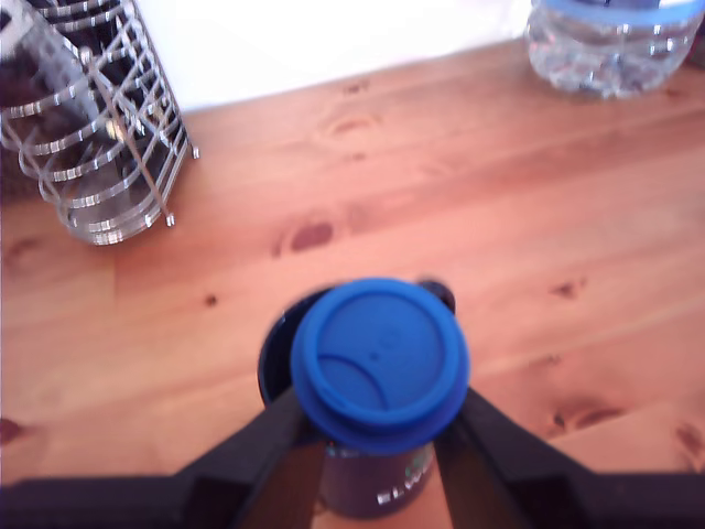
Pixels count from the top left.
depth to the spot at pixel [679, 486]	53 mm.
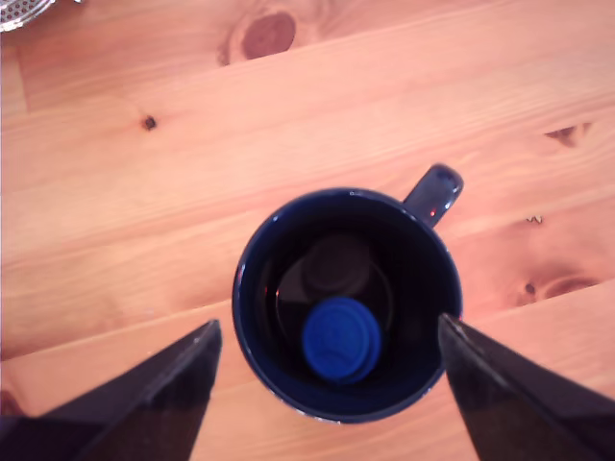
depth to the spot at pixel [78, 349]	242 mm.
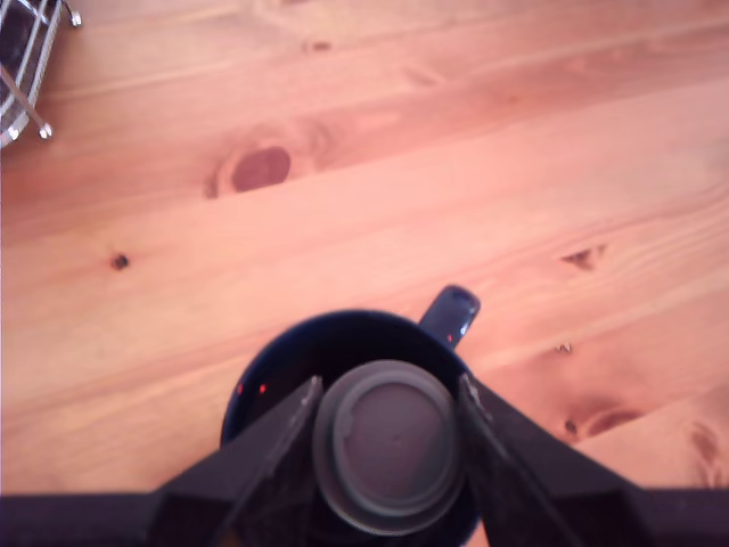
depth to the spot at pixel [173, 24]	342 mm.
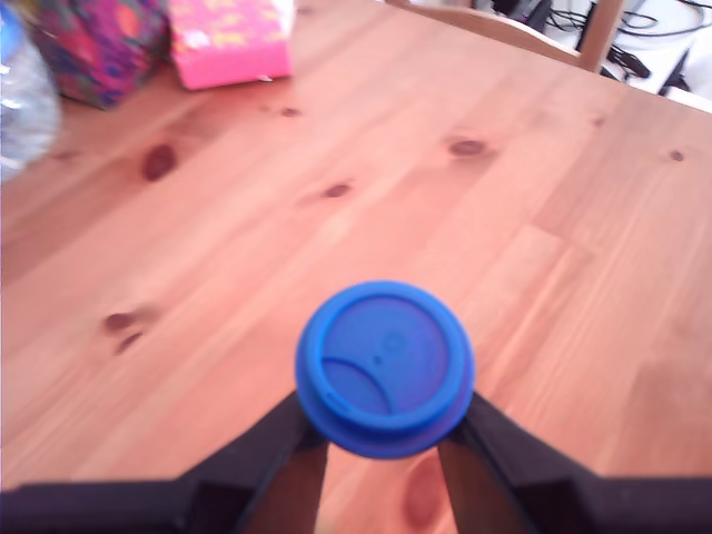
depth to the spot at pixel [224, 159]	373 mm.
